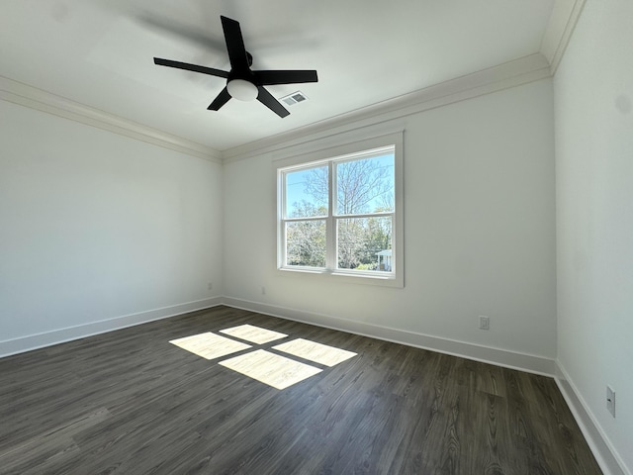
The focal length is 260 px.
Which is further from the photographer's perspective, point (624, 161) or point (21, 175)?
point (21, 175)

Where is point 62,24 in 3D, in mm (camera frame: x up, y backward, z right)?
(1613, -1965, -1920)

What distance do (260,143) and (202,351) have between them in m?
3.15

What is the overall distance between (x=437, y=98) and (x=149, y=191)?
4020 mm

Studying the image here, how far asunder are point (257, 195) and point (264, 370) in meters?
2.83

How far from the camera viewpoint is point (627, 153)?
120 cm

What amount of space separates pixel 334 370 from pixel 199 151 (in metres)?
4.07

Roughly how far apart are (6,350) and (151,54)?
10.9 feet

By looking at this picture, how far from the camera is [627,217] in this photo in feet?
3.94

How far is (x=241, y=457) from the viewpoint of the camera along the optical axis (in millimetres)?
1427

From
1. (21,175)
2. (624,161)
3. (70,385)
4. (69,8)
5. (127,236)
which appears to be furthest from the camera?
(127,236)

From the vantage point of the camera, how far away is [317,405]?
188 cm

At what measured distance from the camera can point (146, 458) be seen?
4.67 feet

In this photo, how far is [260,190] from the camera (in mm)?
4340

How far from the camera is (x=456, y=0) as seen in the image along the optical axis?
176 centimetres

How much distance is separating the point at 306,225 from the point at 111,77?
2.74 metres

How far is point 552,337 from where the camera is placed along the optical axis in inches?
89.6

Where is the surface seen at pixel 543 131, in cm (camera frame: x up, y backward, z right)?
(95, -232, 203)

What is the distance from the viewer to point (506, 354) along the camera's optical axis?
2.44 meters

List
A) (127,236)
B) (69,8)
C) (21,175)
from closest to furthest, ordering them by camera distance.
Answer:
1. (69,8)
2. (21,175)
3. (127,236)

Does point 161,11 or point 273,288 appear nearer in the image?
point 161,11

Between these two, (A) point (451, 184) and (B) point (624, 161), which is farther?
(A) point (451, 184)

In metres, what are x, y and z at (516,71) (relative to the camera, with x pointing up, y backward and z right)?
(1.52, -2.38, 1.84)
